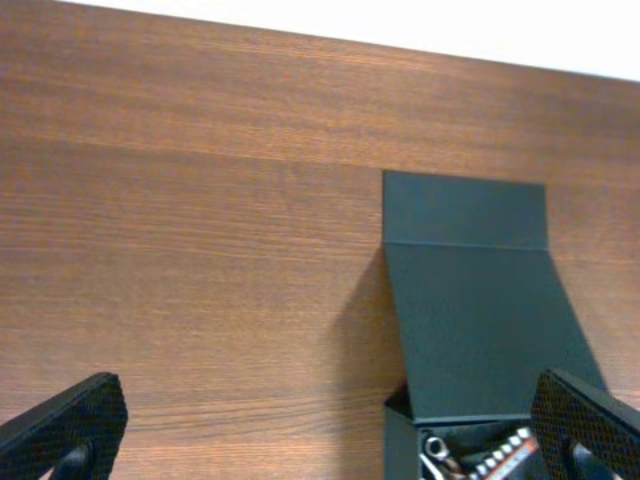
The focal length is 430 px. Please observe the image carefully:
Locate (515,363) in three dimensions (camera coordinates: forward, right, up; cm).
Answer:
(39.9, 18.3, -11.6)

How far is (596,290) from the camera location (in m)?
0.498

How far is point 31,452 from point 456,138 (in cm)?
50.1

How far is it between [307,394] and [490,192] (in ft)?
0.986

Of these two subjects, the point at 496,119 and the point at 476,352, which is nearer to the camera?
the point at 476,352

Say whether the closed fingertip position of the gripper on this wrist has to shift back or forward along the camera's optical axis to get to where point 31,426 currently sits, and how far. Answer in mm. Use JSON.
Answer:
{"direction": "back", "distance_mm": 25}

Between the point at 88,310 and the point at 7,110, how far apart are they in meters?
0.208

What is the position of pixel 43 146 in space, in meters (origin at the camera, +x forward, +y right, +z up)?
(0.419, -0.265, 0.090)

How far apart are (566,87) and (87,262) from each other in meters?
0.588

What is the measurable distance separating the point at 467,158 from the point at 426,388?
0.883ft

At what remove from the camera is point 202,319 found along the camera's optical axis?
1.372 ft

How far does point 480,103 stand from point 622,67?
0.206 meters

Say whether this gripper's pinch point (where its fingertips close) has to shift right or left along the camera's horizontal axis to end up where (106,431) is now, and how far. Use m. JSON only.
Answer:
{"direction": "left", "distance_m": 0.046}

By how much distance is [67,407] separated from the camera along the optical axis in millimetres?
78

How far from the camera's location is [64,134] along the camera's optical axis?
1.391ft

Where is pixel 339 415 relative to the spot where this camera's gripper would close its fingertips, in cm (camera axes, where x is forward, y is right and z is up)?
(33.1, 1.8, -13.9)

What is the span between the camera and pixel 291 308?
0.435m

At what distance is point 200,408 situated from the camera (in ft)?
1.331

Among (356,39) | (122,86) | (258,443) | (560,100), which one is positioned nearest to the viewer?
(258,443)

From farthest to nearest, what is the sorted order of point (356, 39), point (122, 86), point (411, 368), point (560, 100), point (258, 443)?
point (560, 100), point (356, 39), point (122, 86), point (258, 443), point (411, 368)

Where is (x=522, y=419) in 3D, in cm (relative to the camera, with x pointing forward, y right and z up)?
(37.2, 17.7, -15.7)

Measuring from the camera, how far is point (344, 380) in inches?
17.03

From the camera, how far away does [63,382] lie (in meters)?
0.389

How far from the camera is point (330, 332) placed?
0.437 meters

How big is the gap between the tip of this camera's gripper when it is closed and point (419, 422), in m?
0.297

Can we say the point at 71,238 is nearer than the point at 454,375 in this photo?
No
